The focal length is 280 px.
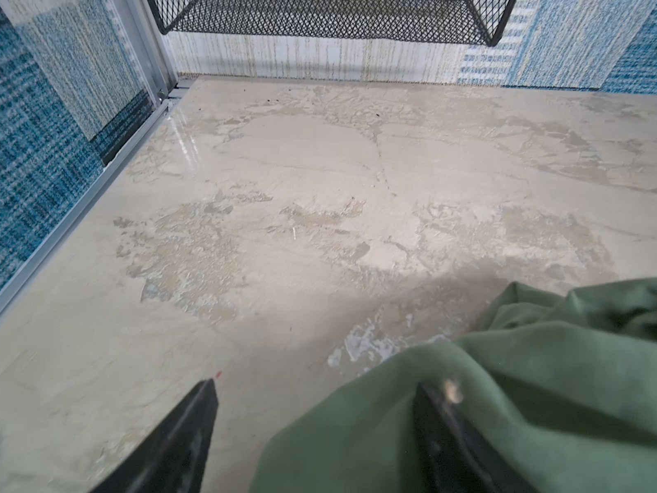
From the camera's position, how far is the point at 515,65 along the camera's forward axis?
389 mm

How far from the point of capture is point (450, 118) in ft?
1.10

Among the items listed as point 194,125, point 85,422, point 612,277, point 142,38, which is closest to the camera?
point 85,422

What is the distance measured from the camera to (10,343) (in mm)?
169

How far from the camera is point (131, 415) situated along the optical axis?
15.0cm

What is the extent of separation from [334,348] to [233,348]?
64mm

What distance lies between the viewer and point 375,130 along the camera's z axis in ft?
1.04

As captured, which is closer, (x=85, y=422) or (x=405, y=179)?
(x=85, y=422)

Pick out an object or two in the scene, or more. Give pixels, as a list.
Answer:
- black mesh rack [331,17]

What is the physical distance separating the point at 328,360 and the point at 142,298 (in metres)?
0.14

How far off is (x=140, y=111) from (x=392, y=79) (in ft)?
1.24

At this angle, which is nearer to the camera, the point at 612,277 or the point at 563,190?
the point at 612,277

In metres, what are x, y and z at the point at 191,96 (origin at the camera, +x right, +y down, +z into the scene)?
(-0.186, -0.189, 0.358)

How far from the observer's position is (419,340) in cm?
18.1

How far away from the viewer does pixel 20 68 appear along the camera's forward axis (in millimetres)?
235

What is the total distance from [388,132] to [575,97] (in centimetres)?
25.9

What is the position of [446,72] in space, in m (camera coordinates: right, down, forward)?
(0.167, -0.233, 0.397)

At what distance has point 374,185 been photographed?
0.865ft
